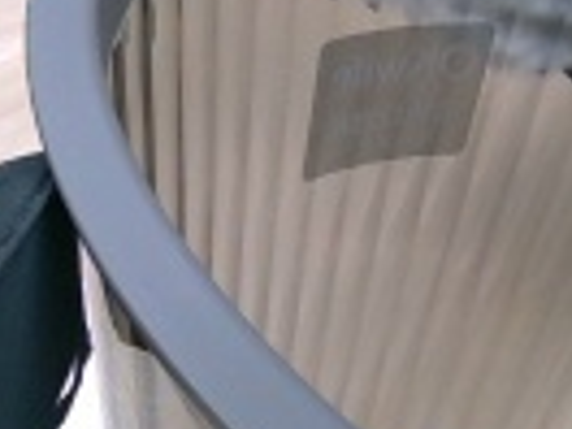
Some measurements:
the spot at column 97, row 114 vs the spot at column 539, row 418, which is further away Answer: spot at column 539, row 418
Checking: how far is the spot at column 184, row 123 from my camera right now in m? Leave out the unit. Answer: 0.188
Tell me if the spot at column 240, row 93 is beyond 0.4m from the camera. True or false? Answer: false
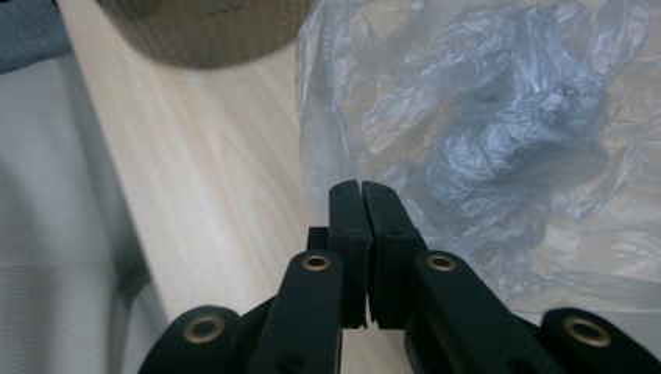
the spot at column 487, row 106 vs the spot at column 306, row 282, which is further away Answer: spot at column 487, row 106
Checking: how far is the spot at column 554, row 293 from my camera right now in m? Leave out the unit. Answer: 0.174
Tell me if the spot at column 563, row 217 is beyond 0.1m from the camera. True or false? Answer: true
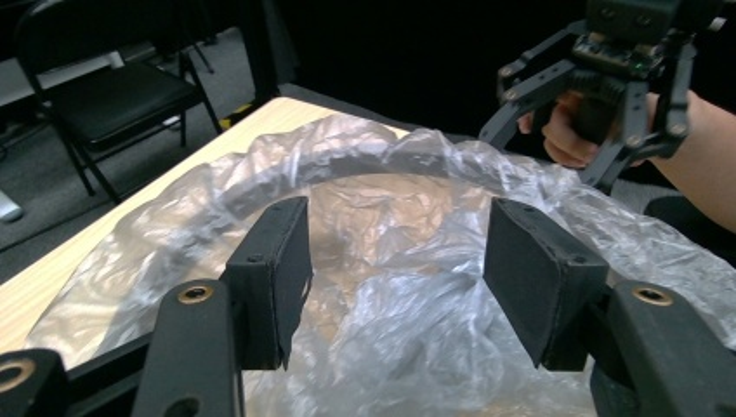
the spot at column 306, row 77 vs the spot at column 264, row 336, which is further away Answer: spot at column 306, row 77
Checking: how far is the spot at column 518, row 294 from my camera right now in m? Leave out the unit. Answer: 0.089
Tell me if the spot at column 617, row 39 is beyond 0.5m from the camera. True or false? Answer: false
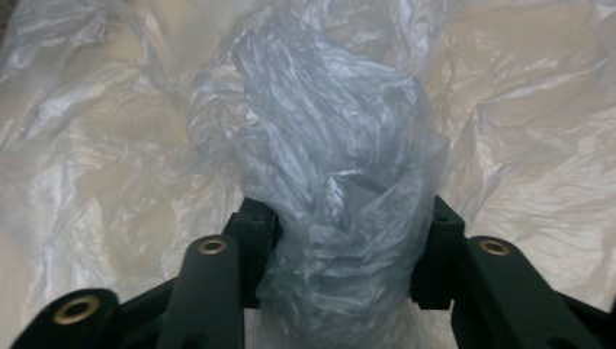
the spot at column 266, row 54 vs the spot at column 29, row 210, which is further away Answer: spot at column 29, row 210
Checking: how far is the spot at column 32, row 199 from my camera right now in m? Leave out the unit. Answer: 0.170
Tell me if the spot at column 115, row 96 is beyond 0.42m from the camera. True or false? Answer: false
